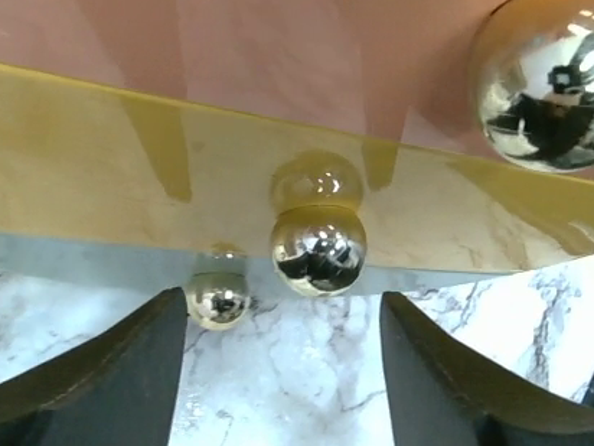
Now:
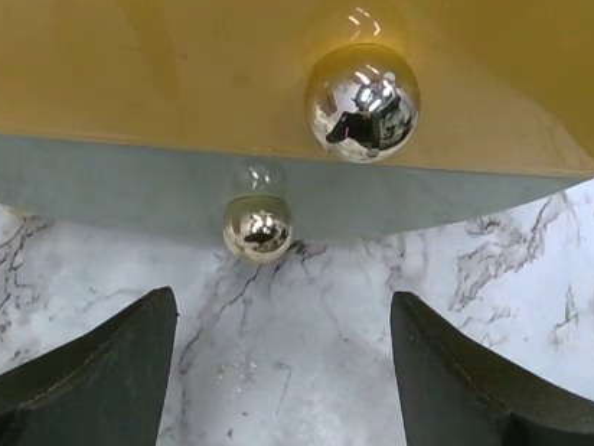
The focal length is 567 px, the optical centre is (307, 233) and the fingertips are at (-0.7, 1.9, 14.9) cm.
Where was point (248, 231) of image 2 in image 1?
[209, 302]
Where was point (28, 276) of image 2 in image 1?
out of view
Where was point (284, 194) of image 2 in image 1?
[244, 270]
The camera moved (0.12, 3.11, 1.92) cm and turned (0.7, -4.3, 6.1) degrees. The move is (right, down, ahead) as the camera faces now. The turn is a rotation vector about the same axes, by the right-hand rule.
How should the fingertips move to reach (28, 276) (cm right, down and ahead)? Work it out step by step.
Match in image 1: out of view, so can't triangulate
Depth ≈ 20.8 cm
Right of the camera = (x - centre x) × depth / focal length = (28 - 307) × 20.8 / 567 = -10.2 cm
Down from the camera = (y - centre y) × depth / focal length = (276 - 233) × 20.8 / 567 = 1.6 cm
Offset = (right, down, depth) - fingertips = (-10.2, 1.6, 20.8) - (-0.7, 1.9, 14.9) = (-9.5, -0.3, 5.9) cm
Between the fingers? no
